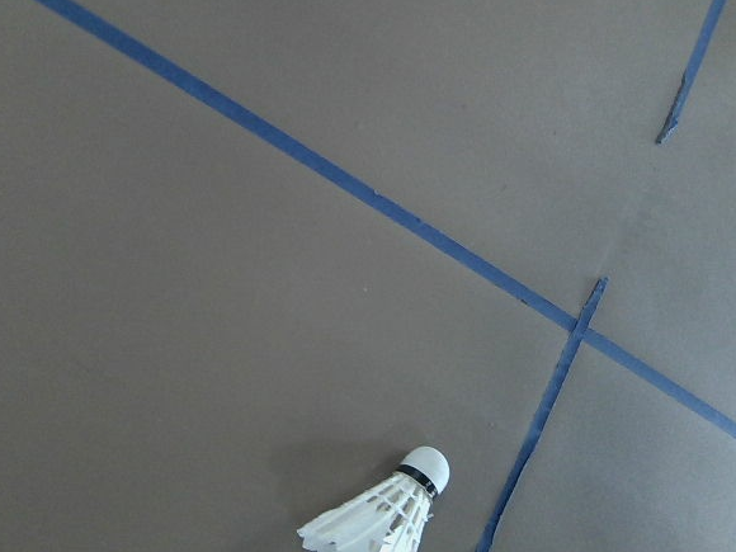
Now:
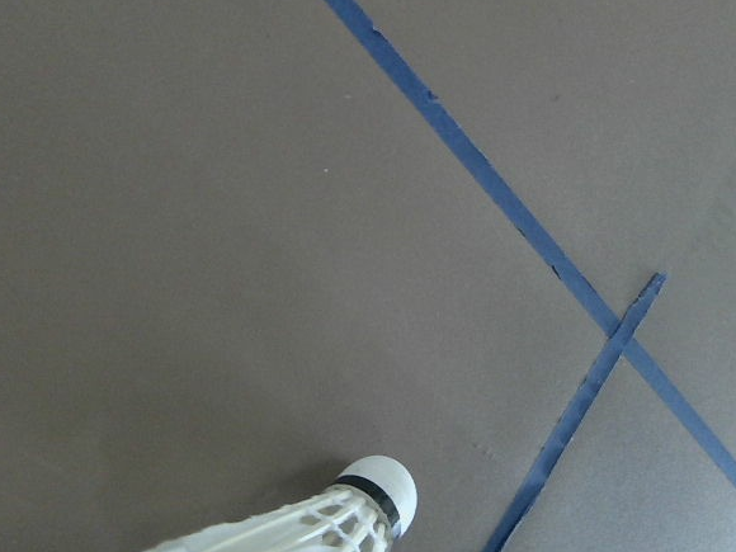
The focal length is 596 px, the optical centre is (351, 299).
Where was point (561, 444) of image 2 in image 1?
[547, 409]
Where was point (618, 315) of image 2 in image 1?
[575, 316]
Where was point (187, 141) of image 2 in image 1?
[284, 296]
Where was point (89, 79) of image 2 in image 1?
[226, 280]
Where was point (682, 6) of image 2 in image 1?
[591, 79]
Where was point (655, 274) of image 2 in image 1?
[598, 280]
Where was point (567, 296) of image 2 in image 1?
[535, 314]
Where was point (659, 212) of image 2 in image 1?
[595, 236]
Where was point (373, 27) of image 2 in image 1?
[374, 187]
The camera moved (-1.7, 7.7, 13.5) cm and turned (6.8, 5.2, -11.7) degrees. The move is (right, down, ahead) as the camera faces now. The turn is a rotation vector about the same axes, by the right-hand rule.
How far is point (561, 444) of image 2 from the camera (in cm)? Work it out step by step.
Match in image 1: (547, 409)
Lens distortion: small
Without the rotation = (547, 409) rotated by (-6.8, -5.2, 11.7) degrees = (461, 513)
Disparity in x = 461 - 561 = -100 px
Pixels from centre = 461 - 351 = 110 px
Depth = (focal length × move right - pixels from centre × move ahead) / disparity = (596 × (-1.7) - 110 × 13.5) / (-100) = (-1013.2 - 1485) / (-100) = -2498.2 / (-100) = 25.0 cm
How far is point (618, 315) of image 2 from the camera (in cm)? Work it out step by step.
Match in image 1: (575, 316)
Lens distortion: small
Without the rotation = (575, 316) rotated by (-6.8, -5.2, 11.7) degrees = (503, 425)
Disparity in x = 503 - 618 = -115 px
Pixels from centre = 503 - 351 = 152 px
Depth = (focal length × move right - pixels from centre × move ahead) / disparity = (596 × (-1.7) - 152 × 13.5) / (-115) = (-1013.2 - 2052) / (-115) = -3065.2 / (-115) = 26.7 cm
